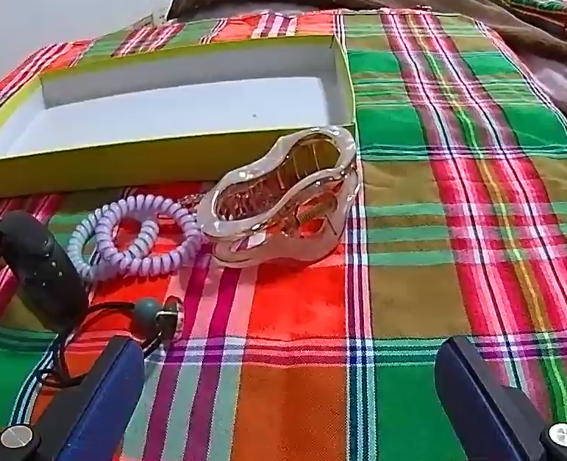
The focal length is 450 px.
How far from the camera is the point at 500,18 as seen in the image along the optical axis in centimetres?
58.0

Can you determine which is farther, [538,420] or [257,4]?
[257,4]

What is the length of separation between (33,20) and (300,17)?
0.843 metres

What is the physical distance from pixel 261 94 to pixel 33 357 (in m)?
0.251

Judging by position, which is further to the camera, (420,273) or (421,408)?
(420,273)

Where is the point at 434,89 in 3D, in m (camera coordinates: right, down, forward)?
(0.120, -0.112, 0.333)

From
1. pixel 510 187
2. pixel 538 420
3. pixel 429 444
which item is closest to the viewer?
pixel 538 420

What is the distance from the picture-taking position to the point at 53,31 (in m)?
1.002

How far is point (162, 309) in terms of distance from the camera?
186 mm

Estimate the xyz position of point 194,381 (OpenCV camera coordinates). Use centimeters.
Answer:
(-3.6, 6.0, 17.2)

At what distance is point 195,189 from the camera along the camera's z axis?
0.873 ft

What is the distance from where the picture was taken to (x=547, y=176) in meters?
0.239

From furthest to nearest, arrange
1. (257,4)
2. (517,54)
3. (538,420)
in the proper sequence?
(257,4)
(517,54)
(538,420)

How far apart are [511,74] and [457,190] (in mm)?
181

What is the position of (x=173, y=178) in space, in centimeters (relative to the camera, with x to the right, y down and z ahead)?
(-6.8, -3.2, 27.1)

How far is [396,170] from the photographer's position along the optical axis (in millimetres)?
262

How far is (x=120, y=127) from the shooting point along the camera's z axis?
33.0cm

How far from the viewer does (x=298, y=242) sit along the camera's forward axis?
0.211 meters

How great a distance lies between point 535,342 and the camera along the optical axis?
16.8 centimetres

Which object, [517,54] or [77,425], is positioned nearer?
[77,425]

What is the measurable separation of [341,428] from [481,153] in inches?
7.72

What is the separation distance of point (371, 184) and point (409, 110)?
85mm

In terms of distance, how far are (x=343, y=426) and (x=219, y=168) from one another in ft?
0.551
